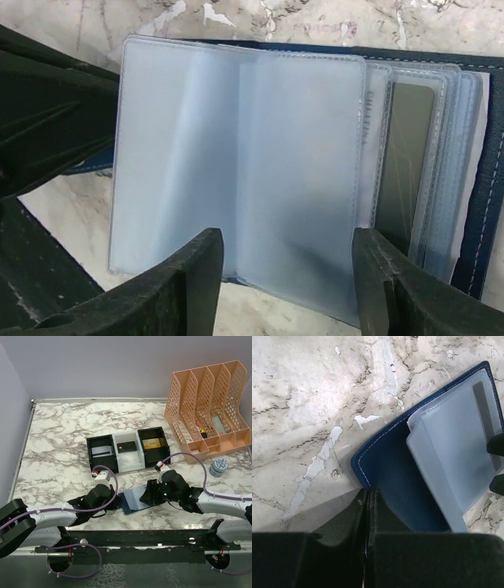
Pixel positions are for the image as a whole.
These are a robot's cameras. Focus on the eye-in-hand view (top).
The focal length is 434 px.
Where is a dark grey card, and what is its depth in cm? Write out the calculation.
Location: (405, 156)
Edges: (383, 164), (422, 171)
Size in pixels = sqrt((422 - 383)^2 + (171 - 164)^2) = 40 px
Actual size: about 1.3 cm
Depth = focal length * actual size / size in pixels = 434 * 1.3 / 40 = 14.1 cm
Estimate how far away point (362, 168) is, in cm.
14.8
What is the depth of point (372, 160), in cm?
14.6
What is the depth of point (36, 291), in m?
0.30
